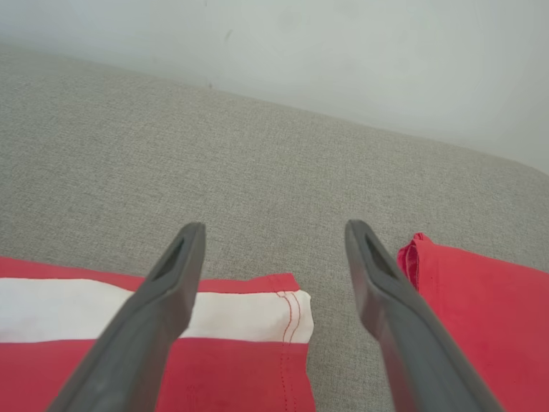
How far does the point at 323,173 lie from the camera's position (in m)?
0.344

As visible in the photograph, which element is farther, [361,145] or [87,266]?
[361,145]

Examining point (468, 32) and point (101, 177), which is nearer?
point (101, 177)

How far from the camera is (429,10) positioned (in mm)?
446

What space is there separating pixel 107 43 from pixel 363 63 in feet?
1.331

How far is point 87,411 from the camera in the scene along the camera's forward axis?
5.6cm

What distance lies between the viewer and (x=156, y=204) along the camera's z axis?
290 mm

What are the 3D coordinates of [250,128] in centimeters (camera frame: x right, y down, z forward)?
(-2.5, -8.3, 38.1)

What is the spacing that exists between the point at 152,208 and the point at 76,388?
0.238 metres

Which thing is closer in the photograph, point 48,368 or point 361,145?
point 48,368

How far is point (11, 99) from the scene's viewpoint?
35.8 cm

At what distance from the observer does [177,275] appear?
0.291 feet

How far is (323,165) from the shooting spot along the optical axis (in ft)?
1.156

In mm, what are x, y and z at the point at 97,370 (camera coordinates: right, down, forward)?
(-32, 30, 63)

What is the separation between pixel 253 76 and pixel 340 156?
10.65 inches

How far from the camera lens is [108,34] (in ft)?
1.855

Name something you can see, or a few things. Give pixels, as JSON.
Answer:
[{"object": "shorts", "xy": [258, 317]}]

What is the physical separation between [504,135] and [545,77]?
98 millimetres
